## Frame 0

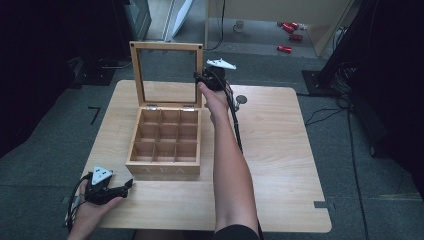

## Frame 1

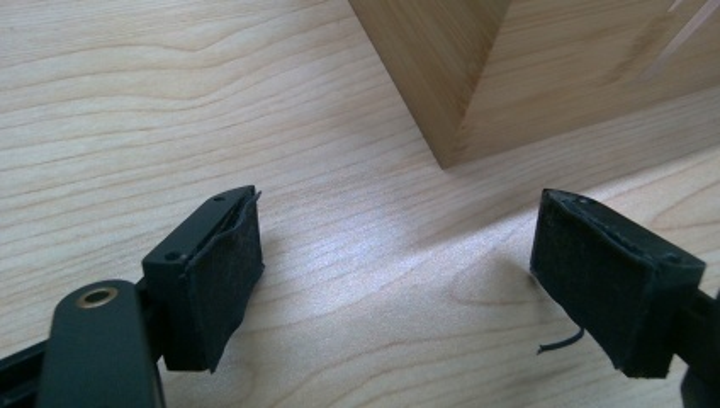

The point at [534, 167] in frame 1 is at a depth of 4.7 in.
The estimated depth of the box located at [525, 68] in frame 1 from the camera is 3.4 in.
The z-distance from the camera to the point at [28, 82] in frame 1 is 5.1 in.
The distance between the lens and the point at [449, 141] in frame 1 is 4.2 in.
